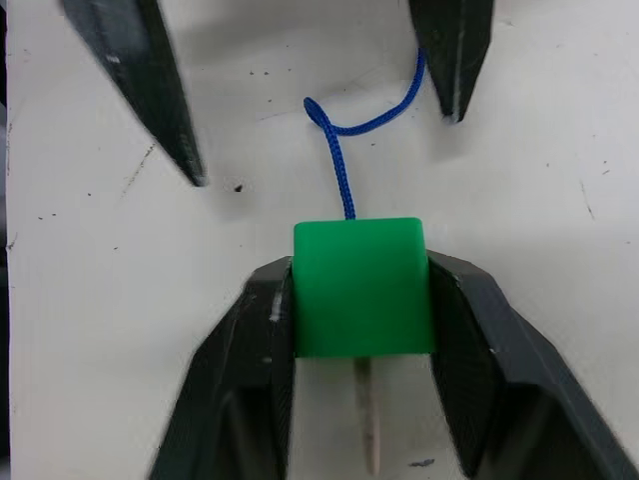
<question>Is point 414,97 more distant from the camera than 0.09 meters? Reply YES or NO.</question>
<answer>YES.</answer>
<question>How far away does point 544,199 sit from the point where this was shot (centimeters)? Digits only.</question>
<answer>10.8</answer>
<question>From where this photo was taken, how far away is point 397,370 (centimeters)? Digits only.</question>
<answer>9.3</answer>
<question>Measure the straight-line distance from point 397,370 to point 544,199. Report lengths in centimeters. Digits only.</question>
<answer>6.3</answer>
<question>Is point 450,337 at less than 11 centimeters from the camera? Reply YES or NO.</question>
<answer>YES.</answer>
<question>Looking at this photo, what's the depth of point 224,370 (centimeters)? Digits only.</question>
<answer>6.2</answer>
